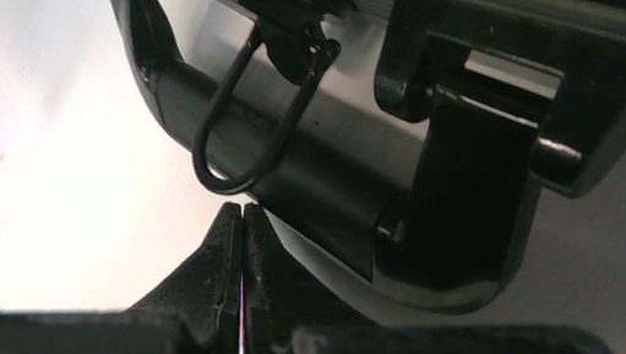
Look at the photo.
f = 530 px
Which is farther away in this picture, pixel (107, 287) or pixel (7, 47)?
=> Pixel (7, 47), it's more distant.
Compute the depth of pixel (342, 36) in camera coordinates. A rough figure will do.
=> Around 15 cm.
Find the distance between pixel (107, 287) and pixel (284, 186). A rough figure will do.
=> Somewhere around 11 cm.
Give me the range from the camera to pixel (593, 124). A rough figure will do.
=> Close to 7 cm.
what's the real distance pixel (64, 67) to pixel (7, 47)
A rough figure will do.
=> My estimate is 8 cm.
